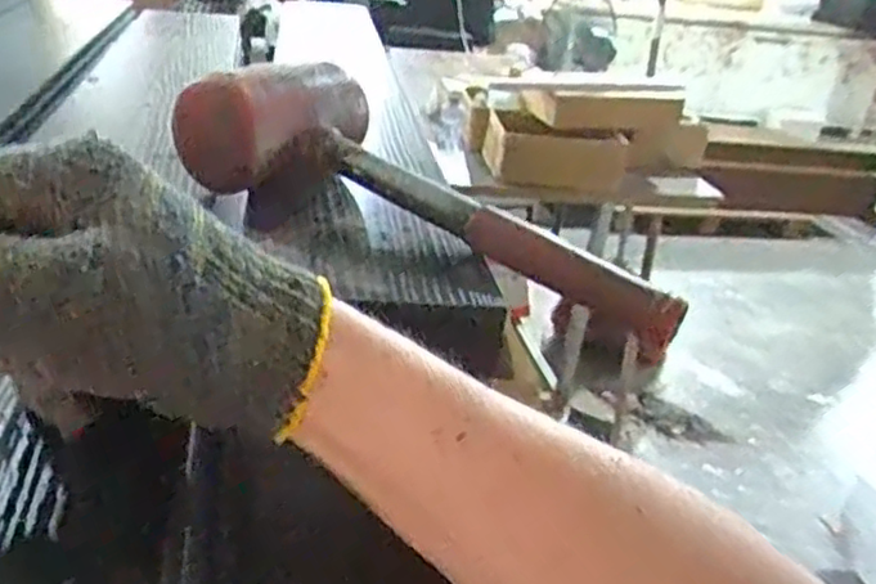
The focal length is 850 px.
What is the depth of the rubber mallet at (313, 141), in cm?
44.9
